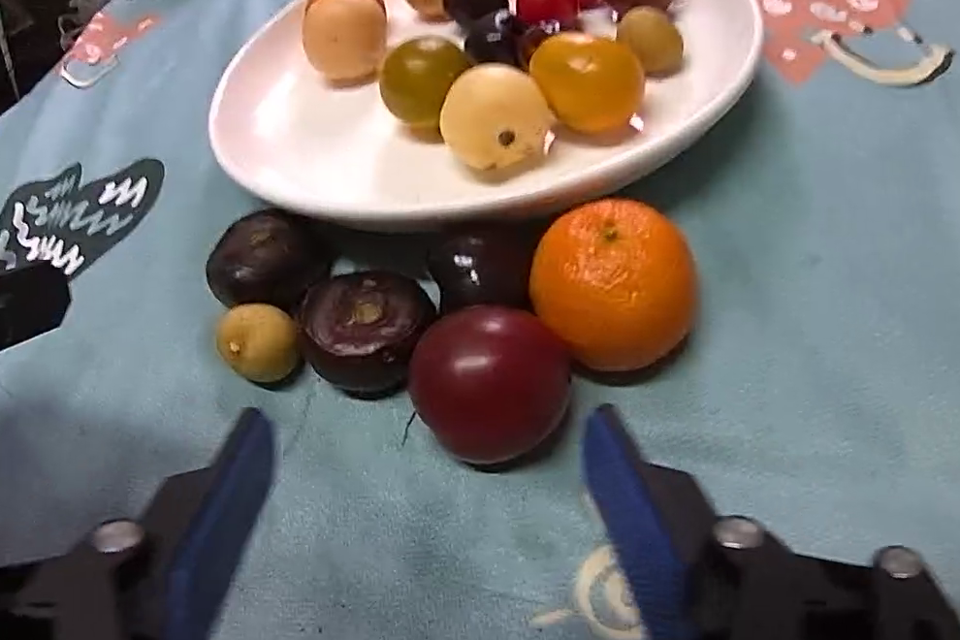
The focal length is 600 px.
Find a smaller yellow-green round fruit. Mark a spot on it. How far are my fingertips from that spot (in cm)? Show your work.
Where the fingertips would meet: at (435, 430), depth ≈ 12.9 cm
Smaller yellow-green round fruit: at (257, 337), depth ≈ 18.1 cm
Forward = object depth - fingertip depth = 18.1 - 12.9 = 5.2 cm
Right of the fingertips ≈ -5.5 cm
Down from the fingertips ≈ -1.4 cm
Total distance = √(forward² + right² + down²) = √(5.2² + (-5.5)² + (-1.4)²) = 7.7 cm
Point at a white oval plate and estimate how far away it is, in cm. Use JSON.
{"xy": [322, 149], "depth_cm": 26.1}
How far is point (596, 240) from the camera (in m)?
0.147
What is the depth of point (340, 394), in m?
0.181
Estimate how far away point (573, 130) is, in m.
0.224
